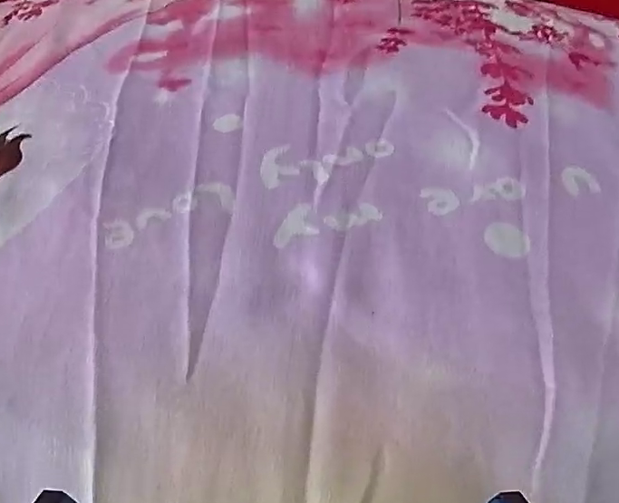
Checking: how far is the printed bedsheet at [281, 287] from my camera right now (centimetres)? -> 19.2 cm
the depth at point [475, 72] (centimetres)? -> 28.9 cm
depth of point [195, 273]
I need it in centimetres. -> 19.6 cm
Estimate the camera's range to point [375, 158]. I need it in centimetres. -> 23.9 cm
Range to point [347, 201] (centimetres)? -> 22.0 cm
